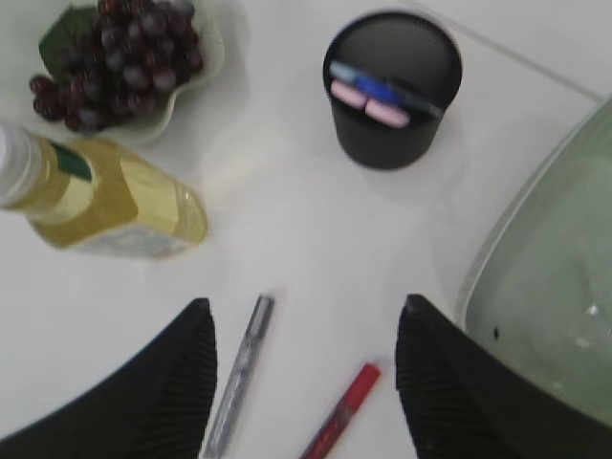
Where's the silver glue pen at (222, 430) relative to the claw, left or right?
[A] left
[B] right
A
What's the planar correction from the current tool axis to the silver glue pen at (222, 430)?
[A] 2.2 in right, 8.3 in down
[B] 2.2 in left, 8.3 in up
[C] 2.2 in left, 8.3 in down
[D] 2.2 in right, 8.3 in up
C
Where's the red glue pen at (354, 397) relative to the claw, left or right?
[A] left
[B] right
B
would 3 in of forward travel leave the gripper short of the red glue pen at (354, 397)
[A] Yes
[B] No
A
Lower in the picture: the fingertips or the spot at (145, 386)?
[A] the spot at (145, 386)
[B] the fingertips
A
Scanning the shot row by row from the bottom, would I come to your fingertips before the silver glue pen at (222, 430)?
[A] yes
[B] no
B
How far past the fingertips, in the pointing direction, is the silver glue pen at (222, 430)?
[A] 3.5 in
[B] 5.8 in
B
